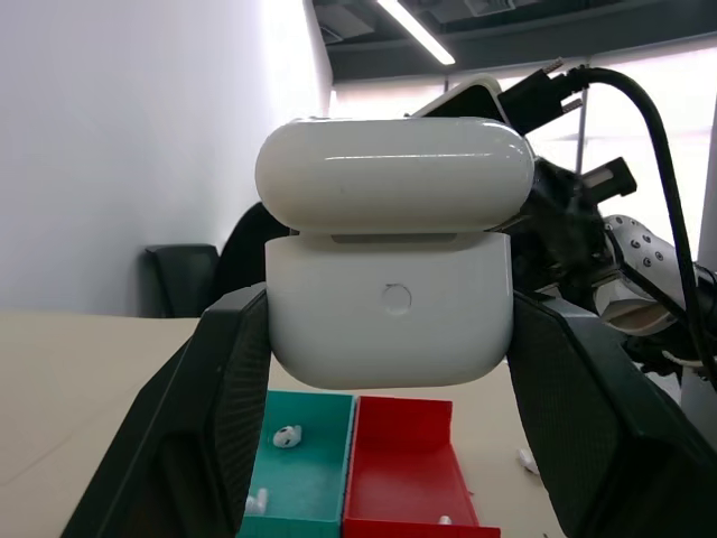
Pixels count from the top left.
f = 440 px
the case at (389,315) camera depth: 8.6 centimetres
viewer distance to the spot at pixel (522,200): 8.2 centimetres
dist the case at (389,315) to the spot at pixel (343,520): 20.3 centimetres
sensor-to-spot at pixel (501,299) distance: 8.9 centimetres
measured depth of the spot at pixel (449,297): 8.7 centimetres
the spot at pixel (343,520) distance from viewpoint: 24.3 centimetres
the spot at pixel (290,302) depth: 8.8 centimetres
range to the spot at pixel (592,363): 6.5 centimetres
